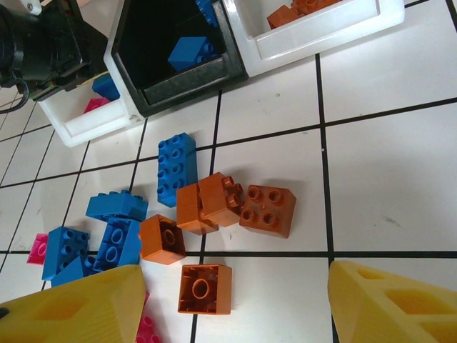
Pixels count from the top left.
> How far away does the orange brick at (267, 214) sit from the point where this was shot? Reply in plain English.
The camera is 191 mm from the orange brick at (267, 214).
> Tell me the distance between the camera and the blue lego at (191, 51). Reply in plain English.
Approximately 286 mm.
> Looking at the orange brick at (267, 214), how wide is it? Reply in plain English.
Looks like 35 mm.
